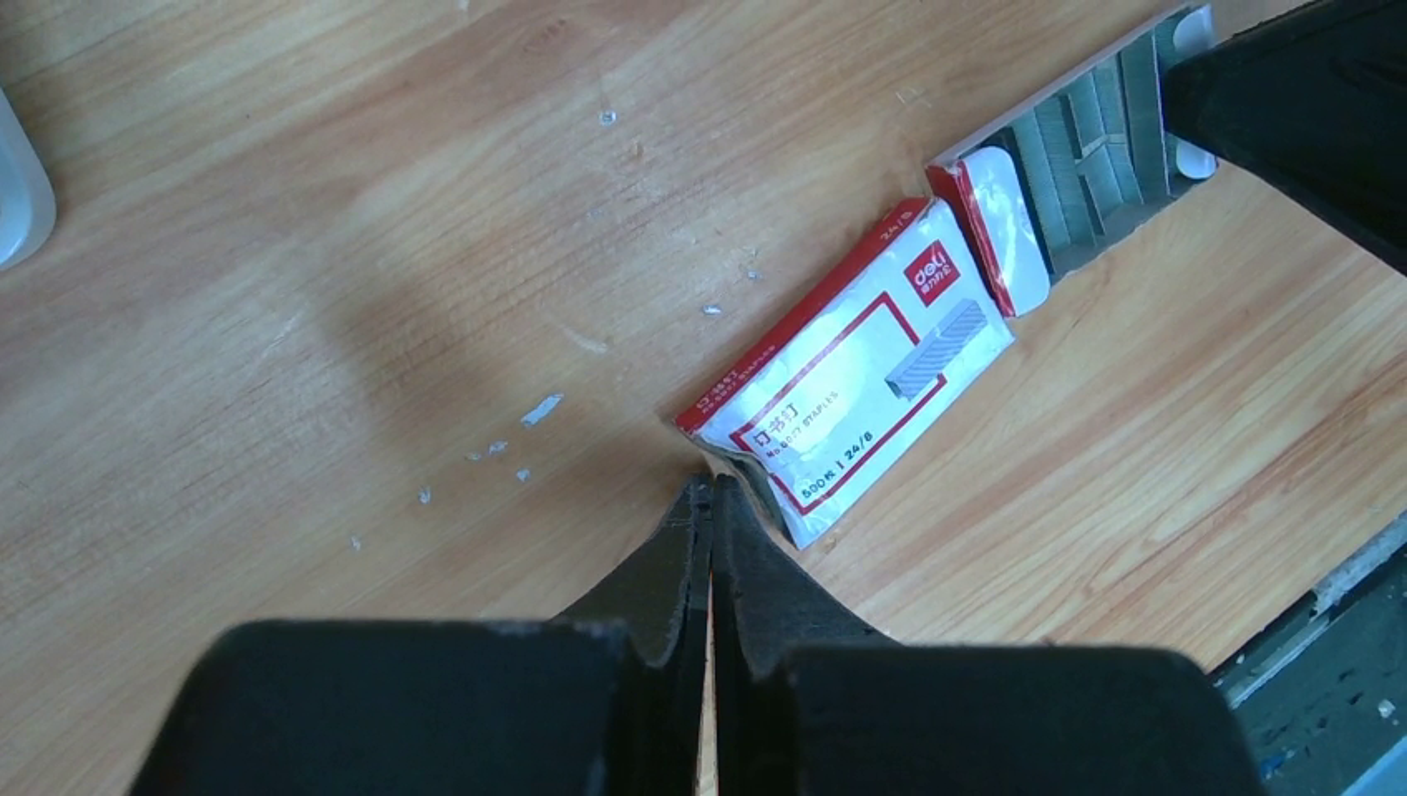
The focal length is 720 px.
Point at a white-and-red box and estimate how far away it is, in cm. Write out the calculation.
Position in the image: (828, 398)
Endpoints: (749, 477), (973, 260)
Apparent size = sqrt((973 - 749)**2 + (477 - 260)**2) = 312 px
Real size ~ 6.4 cm
Distance = focal length * real size / apparent size = 720 * 6.4 / 312 = 14.8 cm
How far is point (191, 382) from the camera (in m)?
0.114
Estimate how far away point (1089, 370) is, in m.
0.184
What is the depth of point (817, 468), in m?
0.147
